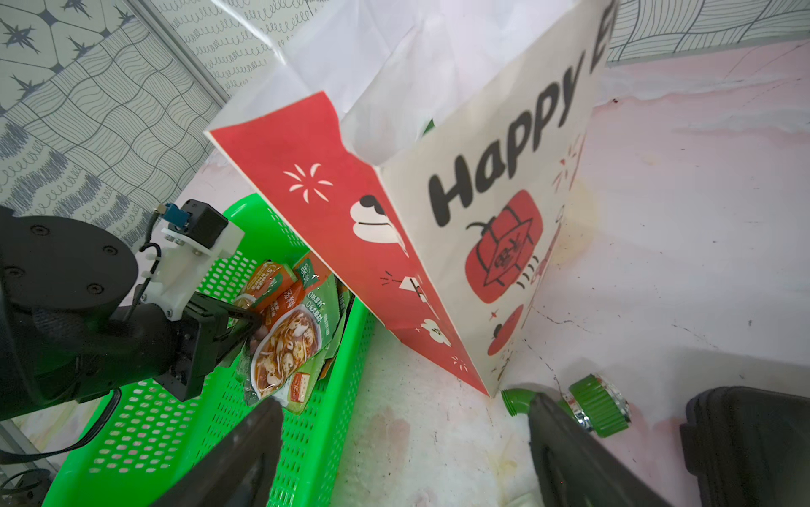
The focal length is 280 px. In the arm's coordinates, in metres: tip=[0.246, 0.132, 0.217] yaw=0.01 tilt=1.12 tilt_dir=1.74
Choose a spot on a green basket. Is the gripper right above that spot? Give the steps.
Green basket: pixel (158, 435)
Where the gripper would land: (471, 447)
Offset right in the image ≈ -0.335 m
Offset up in the image ≈ 0.010 m
Image right, in the arm's axes = (cos(yaw), sin(yaw)) = (cos(0.01), sin(0.01)) = (1.000, 0.010)
Image up, in the arm's axes = (-sin(yaw), cos(yaw)) = (-0.010, 1.000)
Move = offset right · image right + offset up · image up = -0.335 · (1.000, 0.010) + 0.010 · (-0.010, 1.000) = (-0.335, 0.007) m
New position = tip + move = (0.246, 0.132) + (-0.335, 0.007) = (-0.089, 0.139) m
Length of the move = √((-0.335)² + 0.007²) = 0.335 m
Lined up (within 0.02 m)? 0.335 ≥ 0.02, so no
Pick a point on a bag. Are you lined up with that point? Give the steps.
Bag: pixel (428, 217)
Where the gripper would land: (471, 447)
Offset right in the image ≈ 0.020 m, after correcting for the viewing angle (in raw pixels, the point is left of the landing spot)
Offset up in the image ≈ 0.039 m
Image right, in the arm's axes = (cos(yaw), sin(yaw)) = (cos(0.01), sin(0.01)) = (1.000, 0.010)
Image up, in the arm's axes = (-sin(yaw), cos(yaw)) = (-0.010, 1.000)
Move = offset right · image right + offset up · image up = 0.020 · (1.000, 0.010) + 0.039 · (-0.010, 1.000) = (0.020, 0.039) m
New position = tip + move = (0.246, 0.132) + (0.020, 0.039) = (0.266, 0.171) m
Length of the move = √(0.020² + 0.039²) = 0.044 m
Lined up (within 0.02 m)? 0.044 ≥ 0.02, so no
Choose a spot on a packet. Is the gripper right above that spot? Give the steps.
Packet: pixel (274, 277)
Where the gripper would land: (471, 447)
Offset right in the image ≈ -0.208 m
Offset up in the image ≈ 0.161 m
Image right, in the arm's axes = (cos(yaw), sin(yaw)) = (cos(0.01), sin(0.01)) = (1.000, 0.010)
Image up, in the arm's axes = (-sin(yaw), cos(yaw)) = (-0.010, 1.000)
Move = offset right · image right + offset up · image up = -0.208 · (1.000, 0.010) + 0.161 · (-0.010, 1.000) = (-0.210, 0.159) m
New position = tip + move = (0.246, 0.132) + (-0.210, 0.159) = (0.036, 0.291) m
Length of the move = √((-0.210)² + 0.159²) = 0.263 m
Lined up (within 0.02 m)? 0.263 ≥ 0.02, so no
